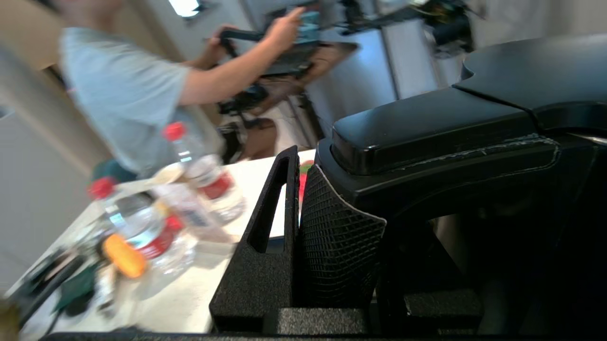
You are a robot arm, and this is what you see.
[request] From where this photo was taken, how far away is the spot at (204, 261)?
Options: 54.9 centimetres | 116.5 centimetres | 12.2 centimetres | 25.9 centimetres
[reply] 54.9 centimetres
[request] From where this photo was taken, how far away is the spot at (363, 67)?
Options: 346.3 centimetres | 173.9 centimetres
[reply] 173.9 centimetres
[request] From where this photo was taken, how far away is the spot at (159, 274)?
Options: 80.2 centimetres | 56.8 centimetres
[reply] 56.8 centimetres
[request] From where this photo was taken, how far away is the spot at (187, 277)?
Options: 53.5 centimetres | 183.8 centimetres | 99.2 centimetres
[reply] 53.5 centimetres
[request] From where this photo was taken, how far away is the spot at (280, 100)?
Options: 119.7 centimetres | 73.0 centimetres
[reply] 119.7 centimetres
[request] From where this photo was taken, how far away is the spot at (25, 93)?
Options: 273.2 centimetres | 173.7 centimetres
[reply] 173.7 centimetres
